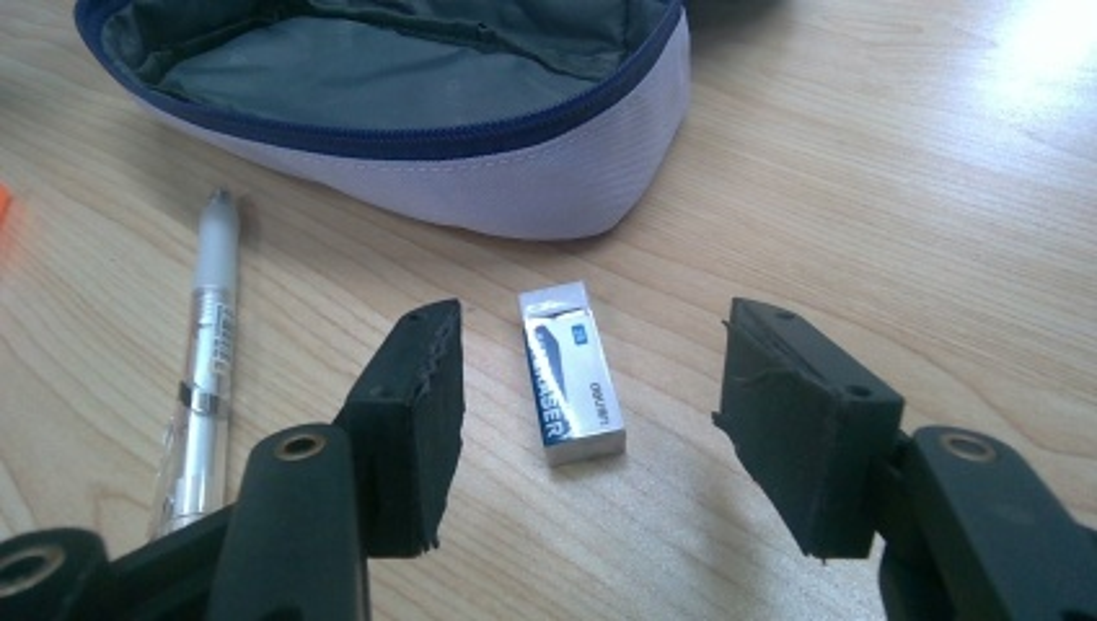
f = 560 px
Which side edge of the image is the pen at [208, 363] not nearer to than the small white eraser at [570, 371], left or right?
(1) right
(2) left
(1) right
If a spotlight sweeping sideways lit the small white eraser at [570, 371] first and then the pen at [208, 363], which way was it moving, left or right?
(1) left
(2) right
(1) left
